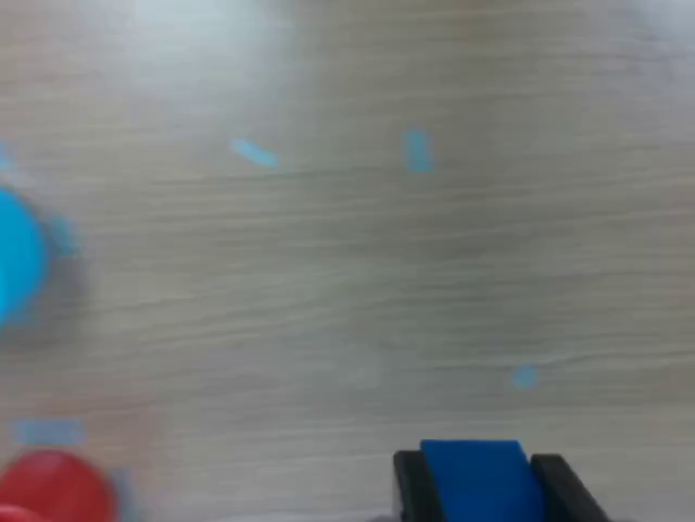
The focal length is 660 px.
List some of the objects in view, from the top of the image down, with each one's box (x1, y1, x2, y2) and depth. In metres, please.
blue tape piece: [404, 129, 432, 173], 0.374 m
blue tape piece: [232, 139, 278, 167], 0.377 m
blue tape piece: [48, 216, 78, 256], 0.393 m
blue tape piece: [513, 365, 538, 389], 0.412 m
blue tape piece: [12, 419, 84, 446], 0.430 m
red cup: [0, 449, 116, 522], 0.399 m
blue tape piece: [109, 468, 139, 522], 0.438 m

